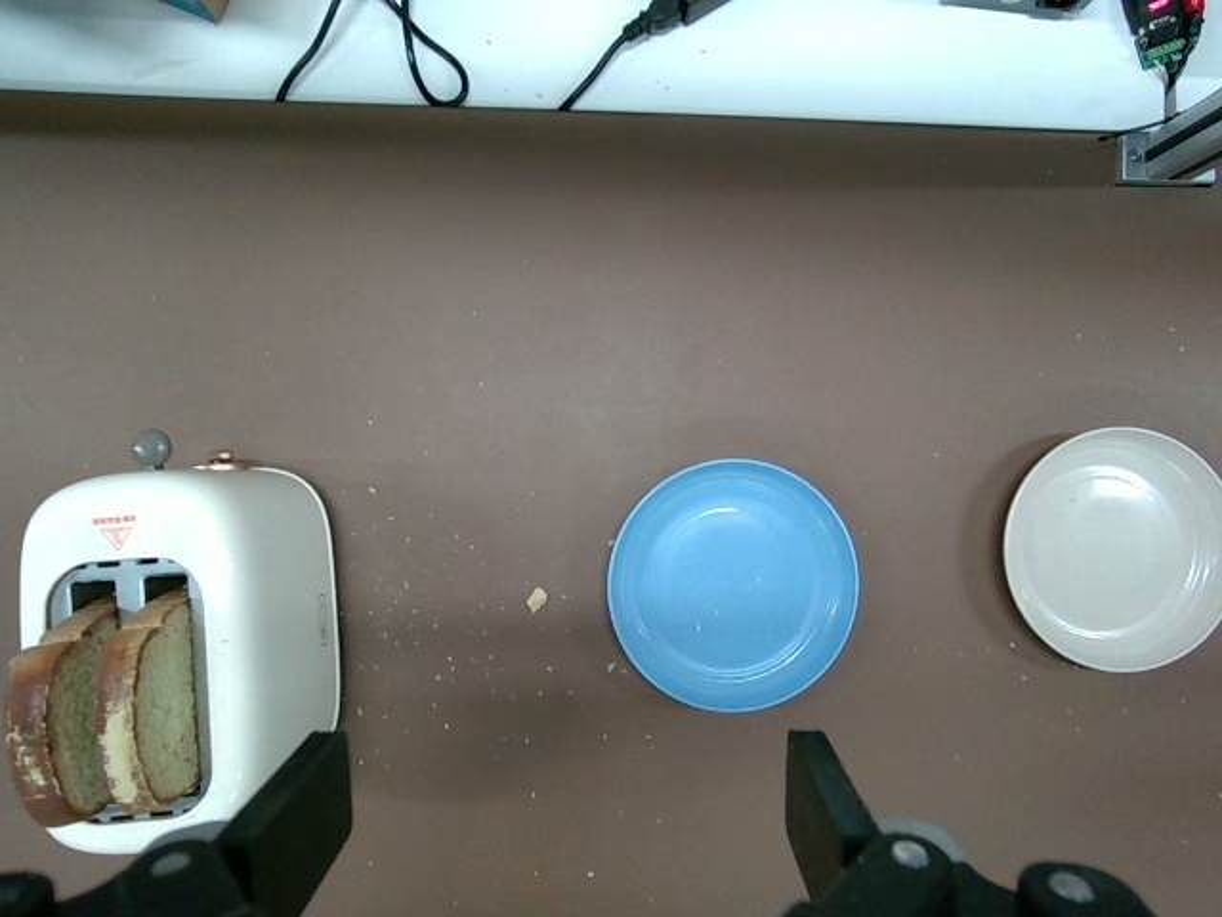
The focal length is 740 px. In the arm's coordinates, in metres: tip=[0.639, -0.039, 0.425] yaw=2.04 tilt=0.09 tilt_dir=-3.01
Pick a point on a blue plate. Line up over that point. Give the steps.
Blue plate: at (732, 577)
Going straight down, the gripper lands at: (590, 541)
Error right in the picture: about 0.113 m
Error up in the picture: about -0.031 m
Picture right, in the arm's axes = (cos(yaw), sin(yaw)) = (cos(2.04), sin(2.04)) = (-0.452, 0.892)
Picture up, in the arm's axes = (-sin(yaw), cos(yaw)) = (-0.892, -0.452)
Move = error right * picture right + error up * picture up = 0.113 * (-0.452, 0.892) + (-0.031) * (-0.892, -0.452) = (-0.023, 0.115) m
Target = tip + move = (0.639, -0.039) + (-0.023, 0.115) = (0.616, 0.076) m
Distance to move = sqrt((-0.023)^2 + 0.115^2) = 0.117 m
Lined up already (within 0.02 m)? 0.117 >= 0.02, so no
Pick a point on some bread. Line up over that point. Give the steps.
Bread: at (52, 677)
Going straight down, the gripper lands at: (590, 541)
Error right in the picture: about -0.272 m
Error up in the picture: about -0.041 m
Picture right, in the arm's axes = (cos(yaw), sin(yaw)) = (cos(2.04), sin(2.04)) = (-0.452, 0.892)
Picture up, in the arm's axes = (-sin(yaw), cos(yaw)) = (-0.892, -0.452)
Move = error right * picture right + error up * picture up = -0.272 * (-0.452, 0.892) + (-0.041) * (-0.892, -0.452) = (0.160, -0.224) m
Target = tip + move = (0.639, -0.039) + (0.160, -0.224) = (0.799, -0.263) m
Distance to move = sqrt(0.160^2 + (-0.224)^2) = 0.275 m
Lined up already (within 0.02 m)? 0.275 >= 0.02, so no
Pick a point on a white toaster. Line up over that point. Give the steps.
White toaster: at (231, 530)
Going straight down, the gripper lands at: (590, 541)
Error right in the picture: about -0.211 m
Error up in the picture: about 0.028 m
Picture right, in the arm's axes = (cos(yaw), sin(yaw)) = (cos(2.04), sin(2.04)) = (-0.452, 0.892)
Picture up, in the arm's axes = (-sin(yaw), cos(yaw)) = (-0.892, -0.452)
Move = error right * picture right + error up * picture up = -0.211 * (-0.452, 0.892) + 0.028 * (-0.892, -0.452) = (0.070, -0.201) m
Target = tip + move = (0.639, -0.039) + (0.070, -0.201) = (0.709, -0.240) m
Distance to move = sqrt(0.070^2 + (-0.201)^2) = 0.213 m
Lined up already (within 0.02 m)? 0.213 >= 0.02, so no
